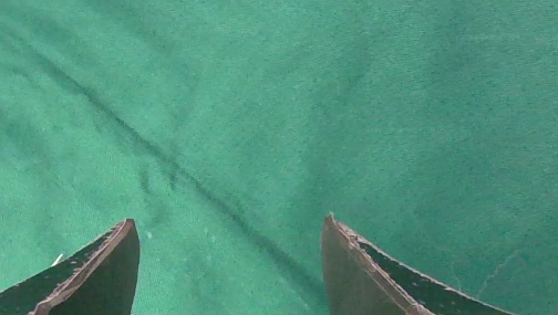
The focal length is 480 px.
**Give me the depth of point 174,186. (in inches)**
8.7

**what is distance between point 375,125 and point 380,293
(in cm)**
12.4

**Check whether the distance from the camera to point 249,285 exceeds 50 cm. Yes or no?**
no

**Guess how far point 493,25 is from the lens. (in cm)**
20.2

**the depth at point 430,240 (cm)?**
20.1

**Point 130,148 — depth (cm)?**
22.5

